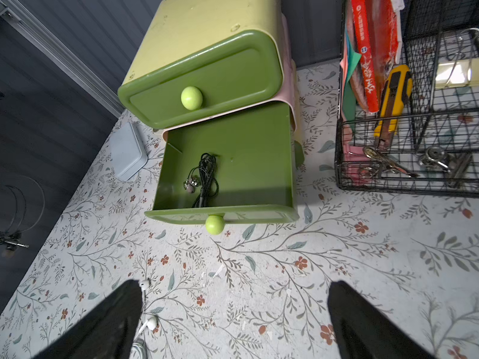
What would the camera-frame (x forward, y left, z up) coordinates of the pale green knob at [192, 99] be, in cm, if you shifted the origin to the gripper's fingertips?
[12.1, 4.8, 12.8]

